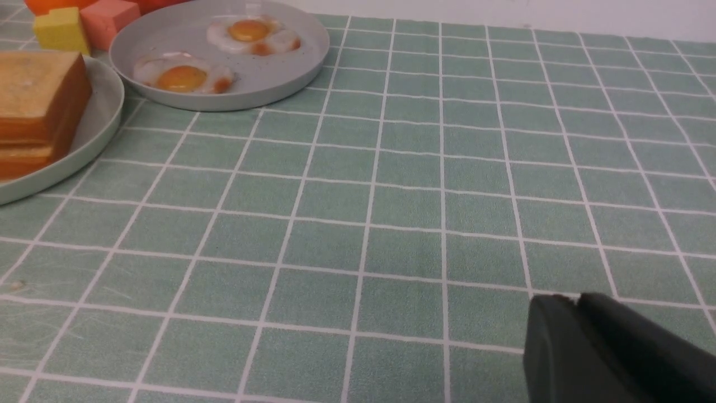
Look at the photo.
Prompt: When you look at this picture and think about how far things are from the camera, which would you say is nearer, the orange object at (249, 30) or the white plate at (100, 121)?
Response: the white plate

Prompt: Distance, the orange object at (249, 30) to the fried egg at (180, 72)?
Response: ~9.4 centimetres

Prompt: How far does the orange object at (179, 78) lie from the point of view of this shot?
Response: ~41.9 centimetres

